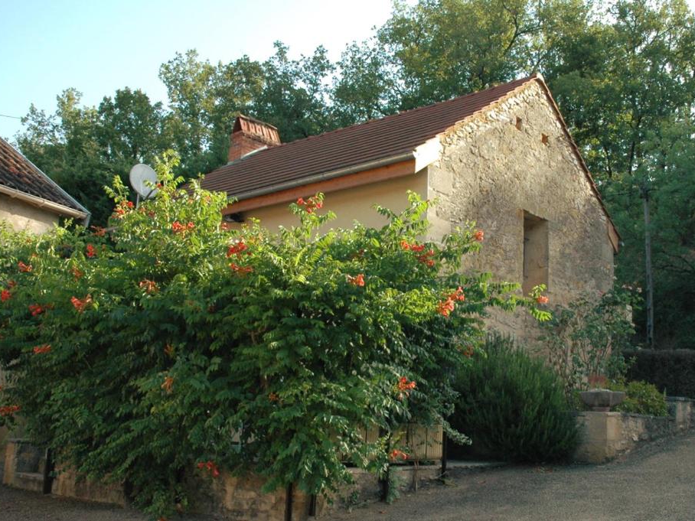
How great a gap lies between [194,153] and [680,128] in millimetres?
17270

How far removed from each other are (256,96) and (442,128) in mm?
22437

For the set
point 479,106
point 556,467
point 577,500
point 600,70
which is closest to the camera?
point 577,500

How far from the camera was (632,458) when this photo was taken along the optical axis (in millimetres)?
9610

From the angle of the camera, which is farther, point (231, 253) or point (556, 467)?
point (556, 467)

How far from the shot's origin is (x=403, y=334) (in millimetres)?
6428

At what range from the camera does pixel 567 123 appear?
2791cm

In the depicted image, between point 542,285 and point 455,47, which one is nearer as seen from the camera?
point 542,285

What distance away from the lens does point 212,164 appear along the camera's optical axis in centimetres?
2464

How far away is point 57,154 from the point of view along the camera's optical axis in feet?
88.5

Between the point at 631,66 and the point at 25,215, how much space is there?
76.2 feet

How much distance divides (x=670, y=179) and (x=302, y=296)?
18075 mm

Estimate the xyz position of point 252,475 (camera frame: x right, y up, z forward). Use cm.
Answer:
(-83, -188, 636)

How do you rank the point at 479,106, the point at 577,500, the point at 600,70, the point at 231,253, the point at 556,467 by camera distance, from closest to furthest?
the point at 231,253 < the point at 577,500 < the point at 556,467 < the point at 479,106 < the point at 600,70

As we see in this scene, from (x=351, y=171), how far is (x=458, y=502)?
520 centimetres

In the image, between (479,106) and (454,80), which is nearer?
(479,106)

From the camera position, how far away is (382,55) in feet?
106

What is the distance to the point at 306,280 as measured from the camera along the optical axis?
585 centimetres

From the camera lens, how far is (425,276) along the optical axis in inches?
259

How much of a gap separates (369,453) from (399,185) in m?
5.28

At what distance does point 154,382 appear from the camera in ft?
19.4

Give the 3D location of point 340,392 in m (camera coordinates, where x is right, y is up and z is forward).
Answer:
(-0.05, -1.05, 5.81)

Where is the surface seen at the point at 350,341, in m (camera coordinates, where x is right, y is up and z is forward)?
(0.03, -0.67, 6.01)
